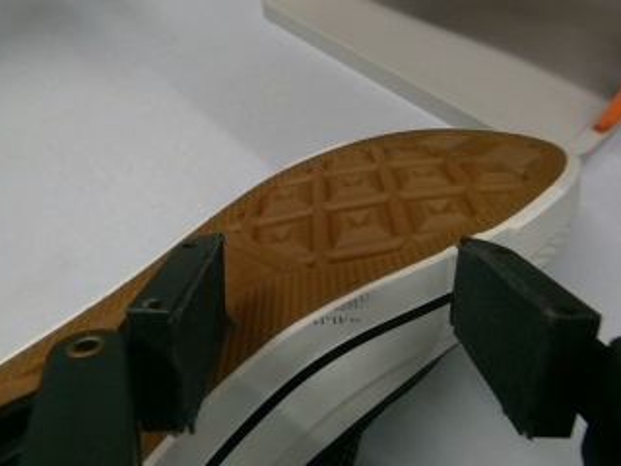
Is the point at 251,276 farther from the camera than the point at 76,265? Reply YES or NO.
NO
The point at 340,428 from the point at 532,362, distance?
Straight line: 4.1 cm.
Range to the point at 167,414?
Looks like 6.5 cm.
Depth of the point at 532,362 from the viewer?
Its depth is about 6.7 cm.
